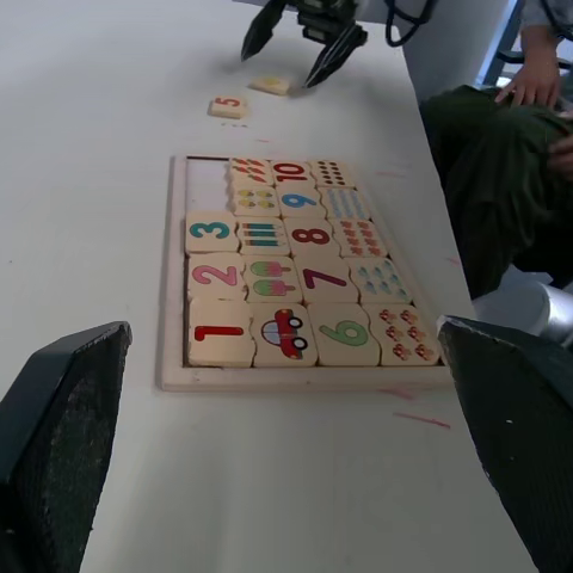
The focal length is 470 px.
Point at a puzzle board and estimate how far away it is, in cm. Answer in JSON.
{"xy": [293, 293], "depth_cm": 22.9}
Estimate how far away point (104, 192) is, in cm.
28.6
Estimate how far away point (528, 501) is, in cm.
7.3
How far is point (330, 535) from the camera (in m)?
0.150
